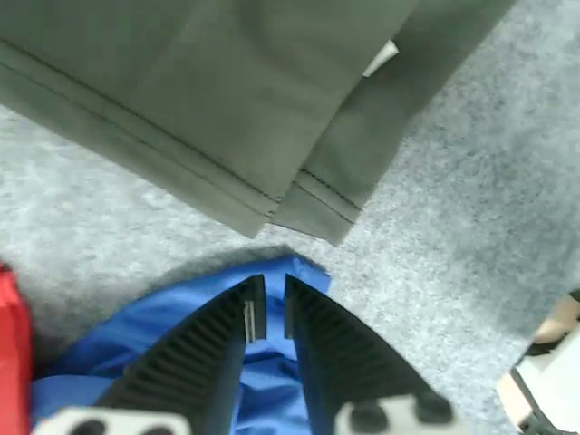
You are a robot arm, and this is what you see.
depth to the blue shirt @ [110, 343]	0.17 m
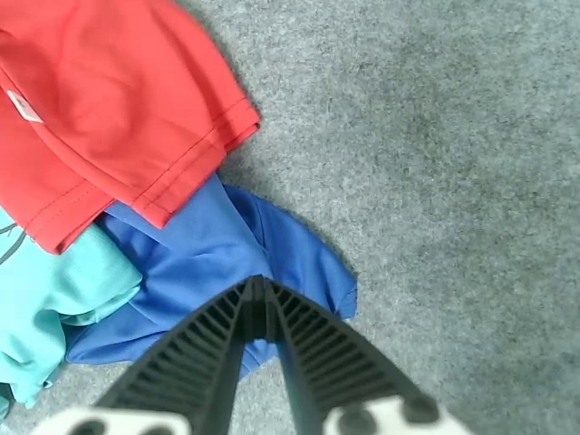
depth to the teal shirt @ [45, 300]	0.22 m
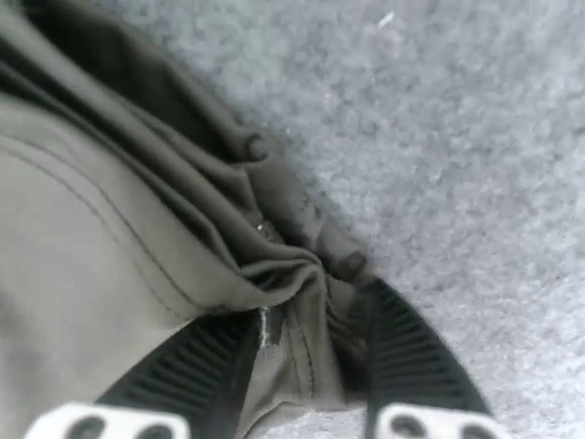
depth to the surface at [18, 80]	0.08 m
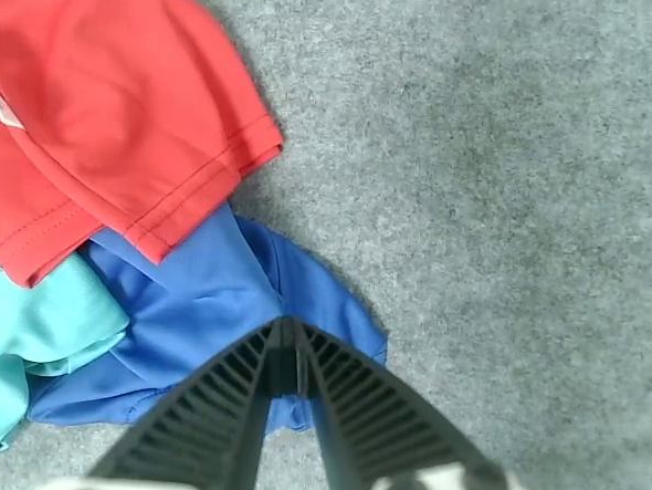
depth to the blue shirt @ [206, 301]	0.25 m
